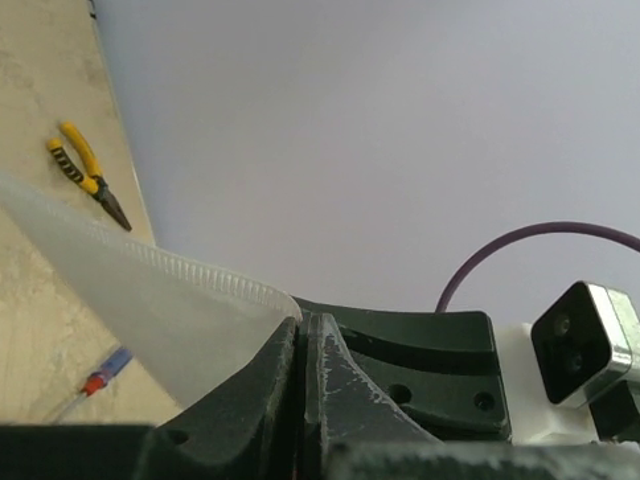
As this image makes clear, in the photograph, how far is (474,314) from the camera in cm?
25.0

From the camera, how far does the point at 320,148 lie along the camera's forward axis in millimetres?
823

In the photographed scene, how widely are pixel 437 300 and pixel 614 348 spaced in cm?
58.5

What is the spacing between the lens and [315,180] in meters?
0.827

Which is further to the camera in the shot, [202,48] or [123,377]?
[202,48]

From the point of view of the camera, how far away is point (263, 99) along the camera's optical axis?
84.0 cm

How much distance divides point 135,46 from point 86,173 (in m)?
0.277

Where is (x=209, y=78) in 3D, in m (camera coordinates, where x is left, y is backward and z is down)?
(0.167, -0.860, -0.245)

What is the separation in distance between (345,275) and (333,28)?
35.7 centimetres

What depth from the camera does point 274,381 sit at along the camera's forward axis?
0.096 m

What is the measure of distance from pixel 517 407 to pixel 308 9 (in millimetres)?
721

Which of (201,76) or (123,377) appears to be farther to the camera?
(201,76)

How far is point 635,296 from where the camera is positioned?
71.9 cm

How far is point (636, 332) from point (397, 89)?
62.4 centimetres

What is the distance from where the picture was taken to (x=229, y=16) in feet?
2.785

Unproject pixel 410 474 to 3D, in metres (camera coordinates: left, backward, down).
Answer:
(-0.005, -0.033, 0.013)

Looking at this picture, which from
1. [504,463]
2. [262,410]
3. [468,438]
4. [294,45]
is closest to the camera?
[504,463]

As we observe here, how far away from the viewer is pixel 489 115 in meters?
0.763

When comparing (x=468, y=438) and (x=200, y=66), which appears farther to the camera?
(x=200, y=66)

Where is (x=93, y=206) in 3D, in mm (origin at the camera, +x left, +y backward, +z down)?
(283, -718, -42)

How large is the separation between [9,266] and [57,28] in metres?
0.355

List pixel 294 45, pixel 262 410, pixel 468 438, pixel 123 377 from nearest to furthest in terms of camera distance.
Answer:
pixel 262 410
pixel 468 438
pixel 123 377
pixel 294 45

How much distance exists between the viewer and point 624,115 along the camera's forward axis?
72.1 cm
